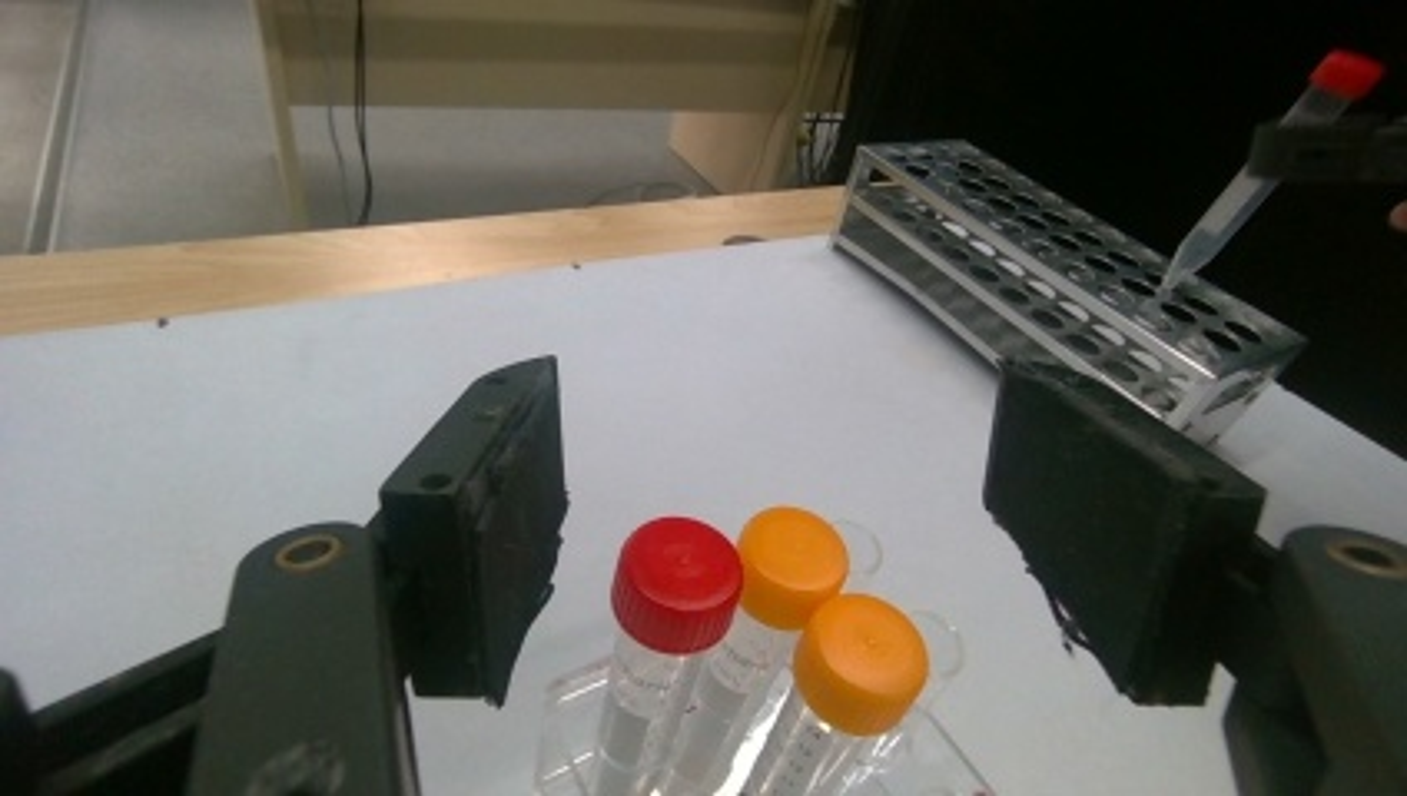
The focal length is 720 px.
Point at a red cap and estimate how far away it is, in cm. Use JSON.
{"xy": [675, 588], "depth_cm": 11.4}
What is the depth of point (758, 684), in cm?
15.0
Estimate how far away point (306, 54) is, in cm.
126.2
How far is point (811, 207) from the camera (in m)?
0.597
